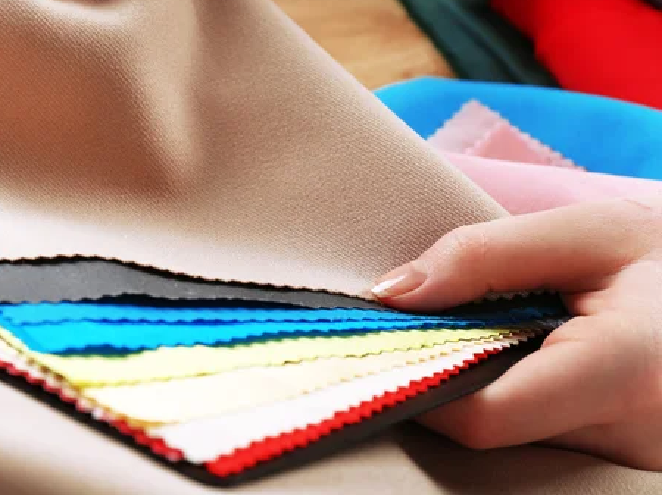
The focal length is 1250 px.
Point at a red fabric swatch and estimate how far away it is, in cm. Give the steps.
Position in the image: (330, 423)
Opposite edges: (212, 473), (497, 350)
Size in the image = sqrt((497 - 212)^2 + (473 - 350)^2) = 310 px
Physical size: about 7.6 cm
Distance from the camera = focal length * physical size / size in the image = 1250 * 7.6 / 310 = 30.6 cm
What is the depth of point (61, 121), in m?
0.387
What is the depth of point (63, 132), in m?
0.387
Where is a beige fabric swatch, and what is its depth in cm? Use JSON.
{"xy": [177, 128], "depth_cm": 39.7}
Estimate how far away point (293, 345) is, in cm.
33.9
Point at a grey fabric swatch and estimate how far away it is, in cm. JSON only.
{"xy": [65, 273], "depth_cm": 33.5}
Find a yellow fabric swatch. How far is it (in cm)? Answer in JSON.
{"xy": [166, 356], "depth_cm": 32.0}
